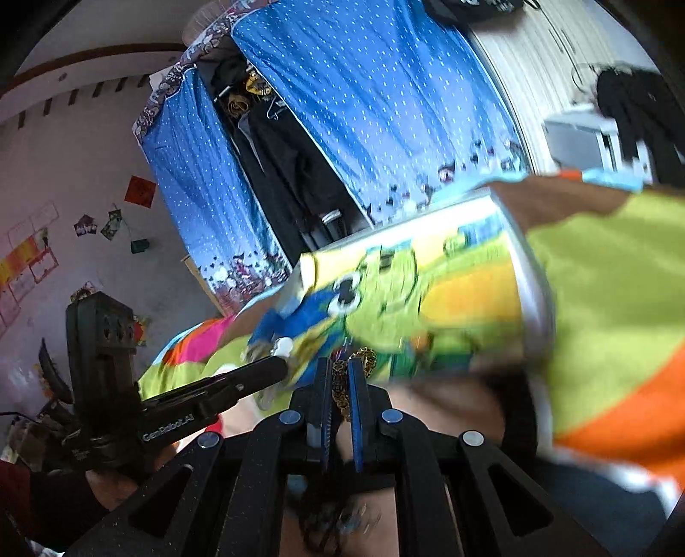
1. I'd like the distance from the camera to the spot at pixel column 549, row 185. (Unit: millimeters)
~285 mm
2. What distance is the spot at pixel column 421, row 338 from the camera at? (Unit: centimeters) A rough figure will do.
~26 cm
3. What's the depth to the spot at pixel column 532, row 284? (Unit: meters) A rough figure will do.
~0.20 m
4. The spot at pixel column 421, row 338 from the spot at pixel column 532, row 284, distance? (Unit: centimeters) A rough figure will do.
~13 cm
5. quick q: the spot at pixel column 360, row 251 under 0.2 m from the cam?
no
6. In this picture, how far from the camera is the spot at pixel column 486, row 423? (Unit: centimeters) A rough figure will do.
~18 cm
